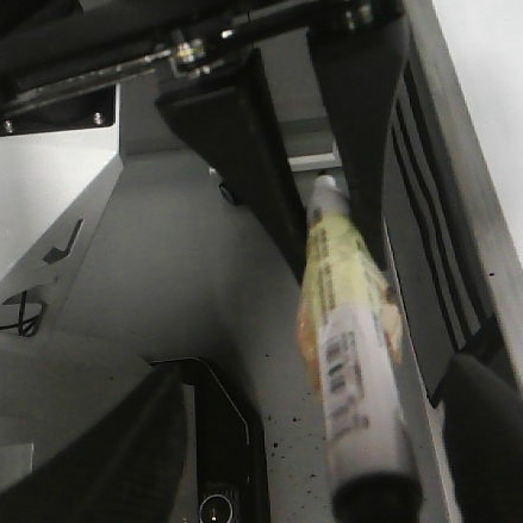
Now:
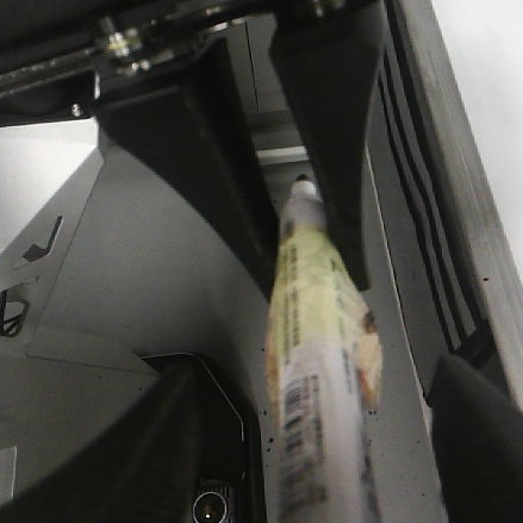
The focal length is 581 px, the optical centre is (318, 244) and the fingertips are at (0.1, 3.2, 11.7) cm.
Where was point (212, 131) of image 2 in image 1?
[259, 125]
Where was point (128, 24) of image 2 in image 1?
[194, 35]
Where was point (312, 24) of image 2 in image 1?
[345, 36]
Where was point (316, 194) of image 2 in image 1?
[338, 186]
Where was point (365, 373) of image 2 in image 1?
[389, 335]
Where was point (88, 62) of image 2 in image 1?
[149, 68]
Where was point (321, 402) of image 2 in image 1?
[359, 352]
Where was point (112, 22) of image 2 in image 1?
[182, 33]
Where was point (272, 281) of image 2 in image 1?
[303, 261]
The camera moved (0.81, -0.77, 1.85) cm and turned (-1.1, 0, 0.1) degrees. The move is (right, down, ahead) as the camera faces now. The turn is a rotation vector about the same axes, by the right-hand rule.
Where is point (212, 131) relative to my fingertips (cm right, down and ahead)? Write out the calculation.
Match in image 1: (259, 125)
Lens distortion: small
Corrected for the turn = (259, 125) rotated by (1.1, 0, -0.1) degrees = (259, 113)
Shift in x = 259 - 212 = 47 px
Pixels from centre = 259 - 318 = -59 px
Depth = (focal length * move right - pixels from centre * move ahead) / shift = (581 * 0.81 - (-59) * 1.85) / 47 = (470.61 - (-109.15)) / 47 = 579.76 / 47 = 12.3 cm
Right of the camera = (x - centre x) * depth / focal length = (212 - 318) * 12.3 / 581 = -2.2 cm
Down from the camera = (y - centre y) * depth / focal length = (131 - 244) * 12.3 / 581 = -2.4 cm
From the fingertips = (right, down, depth) - fingertips = (-2.2, -2.4, 12.3) - (0.1, 3.2, 11.7) = (-2.3, -5.6, 0.6) cm
Would closing now pinch that exact spot? no
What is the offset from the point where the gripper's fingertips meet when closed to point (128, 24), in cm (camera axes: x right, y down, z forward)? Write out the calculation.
Match in image 1: (194, 35)
Lens distortion: small
Corrected for the turn = (194, 35) rotated by (1.1, 0, -0.1) degrees = (193, 23)
Shift in x = 193 - 128 = 65 px
Pixels from centre = 193 - 318 = -125 px
Depth = (focal length * move right - pixels from centre * move ahead) / shift = (581 * 0.81 - (-125) * 1.85) / 65 = (470.61 - (-231.25)) / 65 = 701.86 / 65 = 10.8 cm
Right of the camera = (x - centre x) * depth / focal length = (128 - 318) * 10.8 / 581 = -3.5 cm
Down from the camera = (y - centre y) * depth / focal length = (24 - 244) * 10.8 / 581 = -4.1 cm
From the fingertips = (right, down, depth) - fingertips = (-3.5, -4.1, 10.8) - (0.1, 3.2, 11.7) = (-3.6, -7.3, -0.9) cm
Would closing now pinch that exact spot? no
